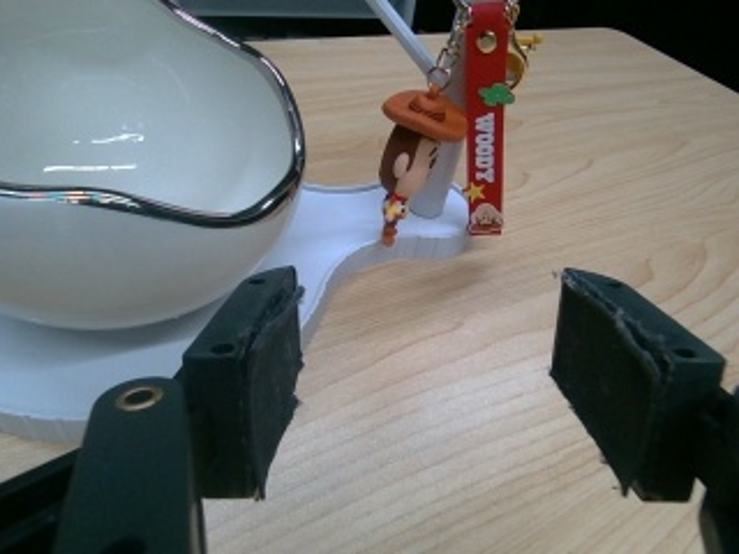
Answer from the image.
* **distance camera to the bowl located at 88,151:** 0.214 m
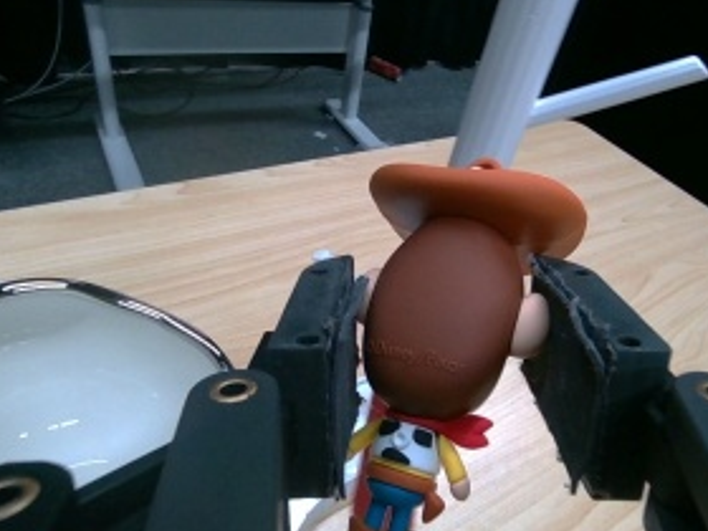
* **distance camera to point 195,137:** 1.822 m
